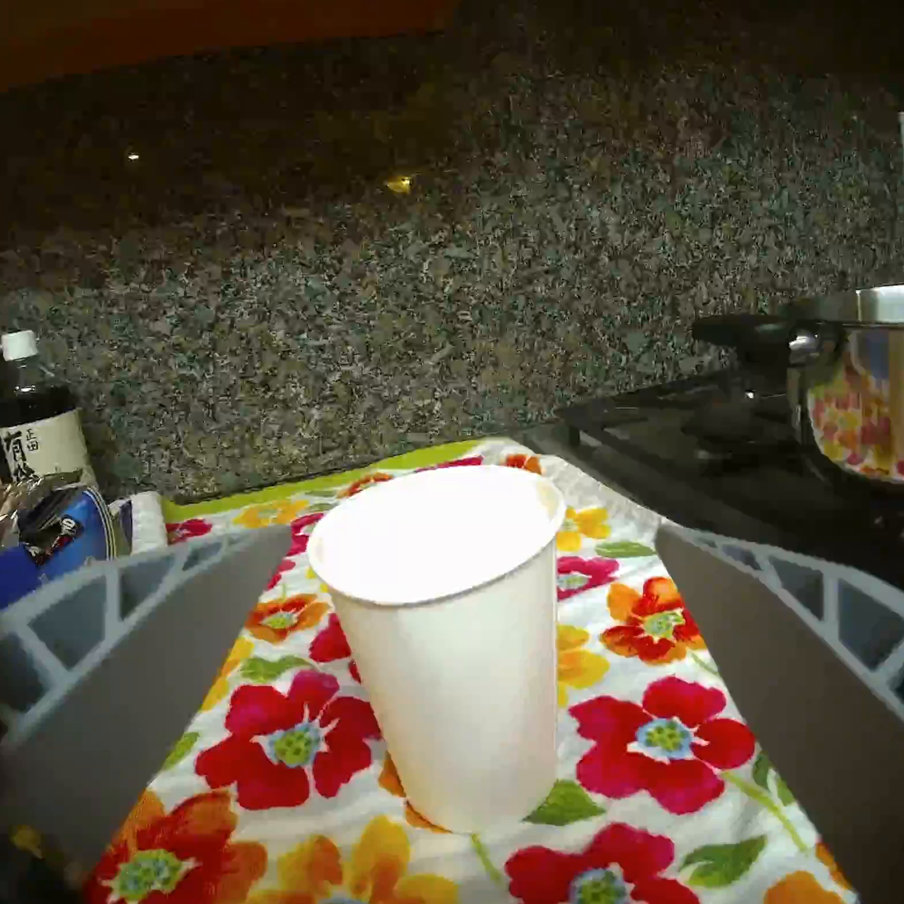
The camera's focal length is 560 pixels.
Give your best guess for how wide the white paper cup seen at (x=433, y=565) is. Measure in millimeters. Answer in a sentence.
To fit around the white paper cup seen at (x=433, y=565), the fingers should spread 63 mm.

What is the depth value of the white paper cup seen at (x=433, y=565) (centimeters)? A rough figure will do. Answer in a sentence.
The distance from the camera to the white paper cup seen at (x=433, y=565) is 21 cm.

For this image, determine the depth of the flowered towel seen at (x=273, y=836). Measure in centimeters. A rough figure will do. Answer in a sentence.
Along the camera's viewing axis, the flowered towel seen at (x=273, y=836) is 18 cm out.

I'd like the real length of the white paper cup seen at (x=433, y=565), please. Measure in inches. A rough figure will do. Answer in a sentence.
In real life, the white paper cup seen at (x=433, y=565) is about 5 in long.

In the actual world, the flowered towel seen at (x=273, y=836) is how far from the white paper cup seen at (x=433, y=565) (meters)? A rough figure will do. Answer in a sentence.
distance from the flowered towel seen at (x=273, y=836) to the white paper cup seen at (x=433, y=565) is roughly 0.11 m

